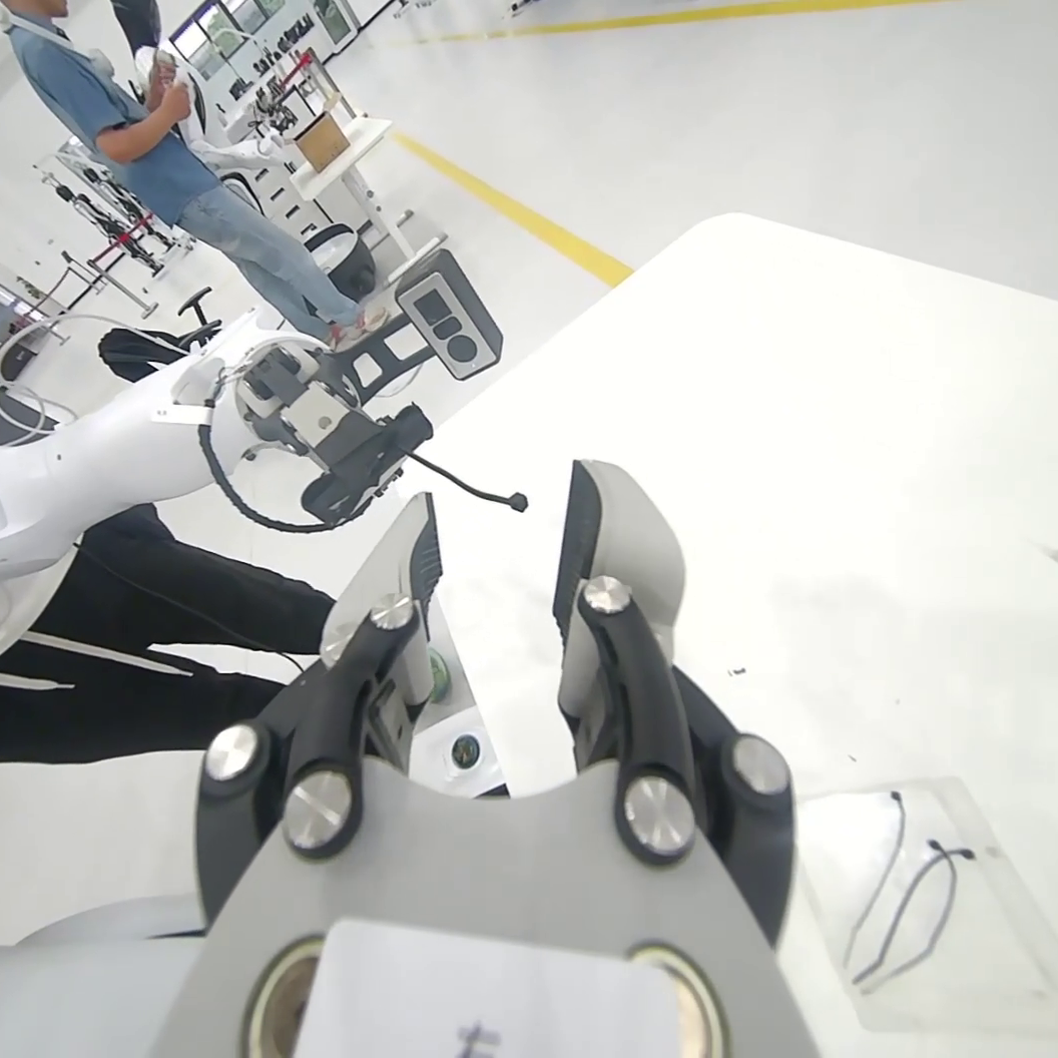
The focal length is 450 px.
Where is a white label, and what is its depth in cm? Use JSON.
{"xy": [394, 990], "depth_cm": 4.4}
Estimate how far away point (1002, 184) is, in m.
1.14
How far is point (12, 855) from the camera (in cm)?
167.0
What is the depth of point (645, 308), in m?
0.58
